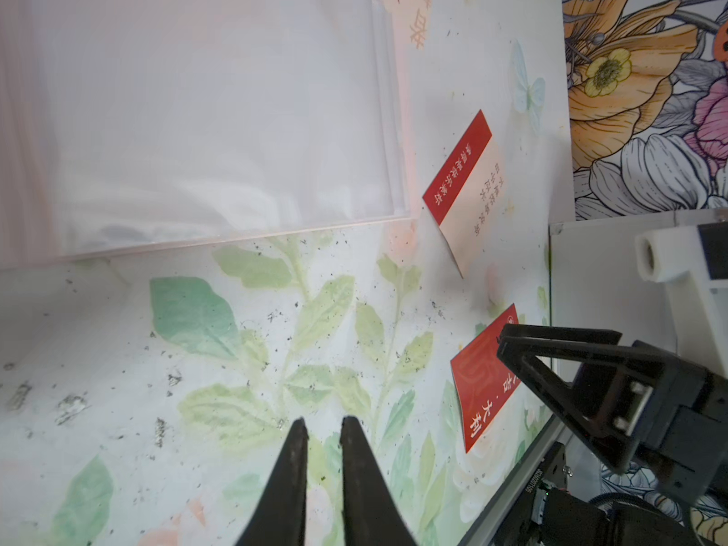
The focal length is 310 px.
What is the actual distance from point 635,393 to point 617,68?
0.565m

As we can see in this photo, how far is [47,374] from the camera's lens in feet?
0.341

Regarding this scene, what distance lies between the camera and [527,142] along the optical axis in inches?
16.46

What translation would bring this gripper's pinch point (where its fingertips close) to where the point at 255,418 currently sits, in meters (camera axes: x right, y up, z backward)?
(-0.048, -0.027, -0.067)

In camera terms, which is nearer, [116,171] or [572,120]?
[116,171]

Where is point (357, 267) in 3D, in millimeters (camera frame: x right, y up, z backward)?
(-6, 4, -214)

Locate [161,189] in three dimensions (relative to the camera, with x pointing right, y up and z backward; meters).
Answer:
(-0.087, 0.034, -0.121)

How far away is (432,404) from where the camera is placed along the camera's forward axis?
0.277 meters

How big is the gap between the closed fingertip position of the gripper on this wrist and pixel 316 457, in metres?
0.114

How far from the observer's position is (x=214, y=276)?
14.6 cm

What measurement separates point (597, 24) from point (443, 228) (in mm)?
524

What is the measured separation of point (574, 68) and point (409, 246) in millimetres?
547

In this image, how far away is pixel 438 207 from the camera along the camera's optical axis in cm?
28.0

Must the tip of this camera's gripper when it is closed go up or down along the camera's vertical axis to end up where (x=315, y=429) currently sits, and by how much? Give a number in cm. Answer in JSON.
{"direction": "down", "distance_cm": 4.3}

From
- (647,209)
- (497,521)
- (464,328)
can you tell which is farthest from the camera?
(647,209)

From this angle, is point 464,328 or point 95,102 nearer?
point 95,102

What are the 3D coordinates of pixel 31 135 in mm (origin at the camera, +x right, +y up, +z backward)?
(-115, 45, -92)

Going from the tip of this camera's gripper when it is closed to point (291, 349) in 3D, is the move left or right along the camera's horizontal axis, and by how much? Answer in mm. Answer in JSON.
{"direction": "left", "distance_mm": 32}

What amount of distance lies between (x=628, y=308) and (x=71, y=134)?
0.533 meters

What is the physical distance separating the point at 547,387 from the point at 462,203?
16.4 centimetres

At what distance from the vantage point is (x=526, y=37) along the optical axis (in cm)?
42.0

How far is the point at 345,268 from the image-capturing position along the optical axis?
0.676 ft

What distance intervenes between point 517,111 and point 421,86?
19.8 cm

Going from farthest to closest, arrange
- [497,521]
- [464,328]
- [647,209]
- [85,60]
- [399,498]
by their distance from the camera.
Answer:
[647,209]
[497,521]
[464,328]
[399,498]
[85,60]

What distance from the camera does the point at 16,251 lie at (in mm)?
93

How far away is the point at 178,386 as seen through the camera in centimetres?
13.6

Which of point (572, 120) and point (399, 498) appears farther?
point (572, 120)
